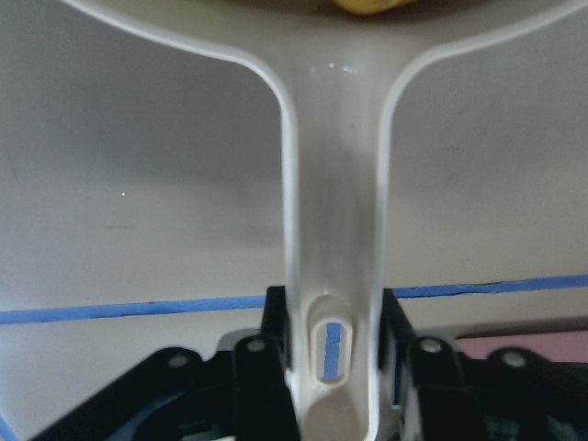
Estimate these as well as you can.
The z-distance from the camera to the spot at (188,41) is 5.4 in.
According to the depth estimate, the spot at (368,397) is 6.0 in from the camera.
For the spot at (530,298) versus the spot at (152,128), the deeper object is the spot at (530,298).
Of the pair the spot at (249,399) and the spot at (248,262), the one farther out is the spot at (248,262).
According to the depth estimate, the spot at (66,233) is 8.3 in from the camera.
